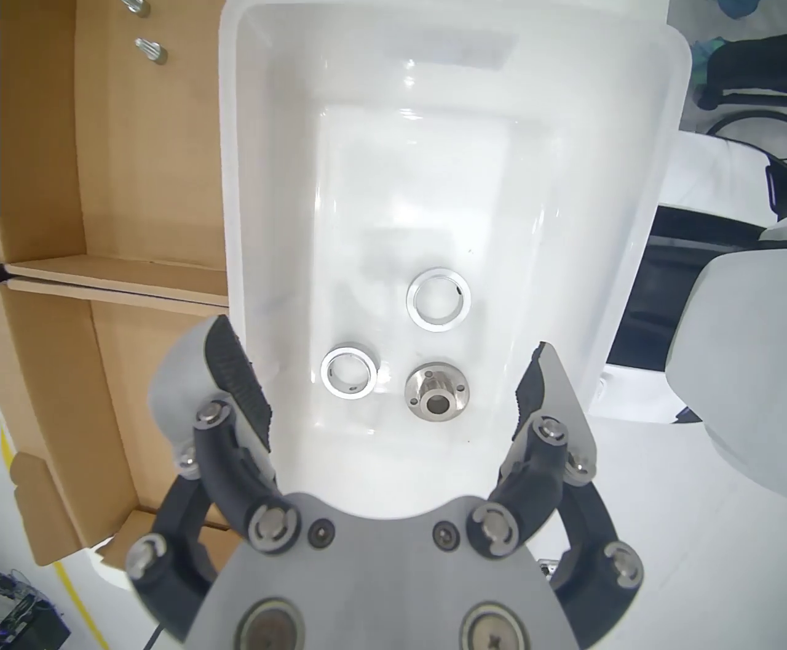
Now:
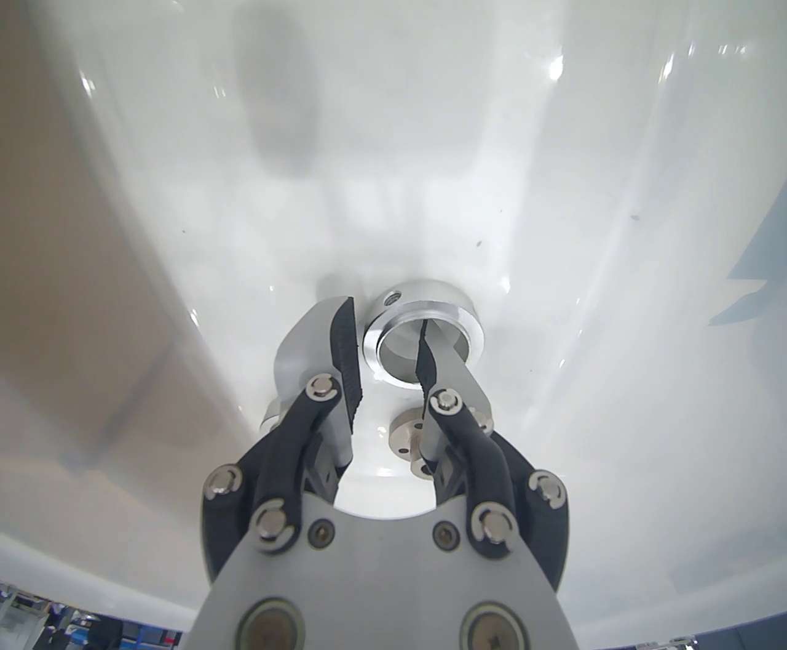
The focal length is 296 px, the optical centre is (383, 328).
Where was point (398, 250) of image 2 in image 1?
[431, 248]
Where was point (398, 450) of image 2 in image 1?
[410, 401]
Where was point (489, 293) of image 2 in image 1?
[475, 279]
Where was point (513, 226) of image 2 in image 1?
[485, 243]
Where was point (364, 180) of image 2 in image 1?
[422, 213]
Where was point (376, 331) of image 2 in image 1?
[415, 286]
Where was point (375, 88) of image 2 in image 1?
[432, 180]
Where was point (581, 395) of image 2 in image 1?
hidden
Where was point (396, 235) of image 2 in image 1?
[432, 240]
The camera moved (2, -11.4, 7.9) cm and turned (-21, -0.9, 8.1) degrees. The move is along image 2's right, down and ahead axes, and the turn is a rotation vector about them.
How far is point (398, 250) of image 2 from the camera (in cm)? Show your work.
In image 1: (431, 248)
Lens distortion: small
With the camera's turn undone = (431, 248) rotated by (21, 0.9, -8.1) degrees = (423, 104)
Disparity in y = 104 − 250 = -146 px
Pixels from centre = 104 − 328 = -224 px
Depth = (focal length × move down − pixels from centre × move ahead) / disparity = (296 × (-11.4) − (-224) × 7.9) / (-146) = (-3374.4 − (-1769.6)) / (-146) = -1604.8 / (-146) = 11.0 cm
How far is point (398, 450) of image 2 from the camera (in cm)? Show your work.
In image 1: (410, 401)
Lens distortion: small
With the camera's turn undone = (410, 401) rotated by (21, 0.9, -8.1) degrees = (416, 286)
Disparity in y = 286 − 450 = -164 px
Pixels from centre = 286 − 328 = -42 px
Depth = (focal length × move down − pixels from centre × move ahead) / disparity = (296 × (-11.4) − (-42) × 7.9) / (-164) = (-3374.4 − (-331.8)) / (-164) = -3042.6 / (-164) = 18.6 cm
